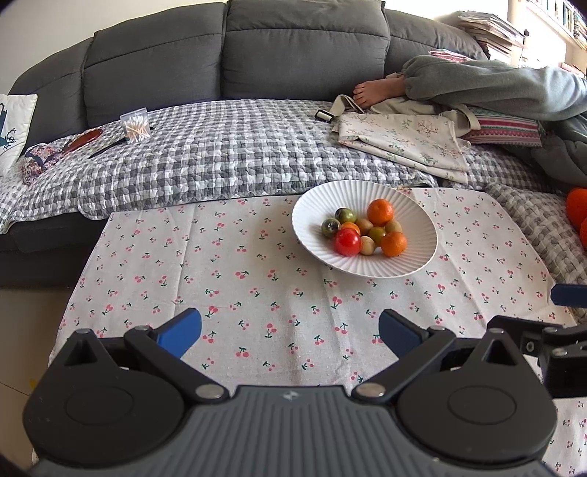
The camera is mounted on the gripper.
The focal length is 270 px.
estimated depth of point [266, 309]: 325 mm
camera depth of point [80, 347]: 69 mm
3D dist point [196, 421] to point [452, 117]: 792 mm
greater camera distance (point [464, 159], point [196, 421]): Point [464, 159]
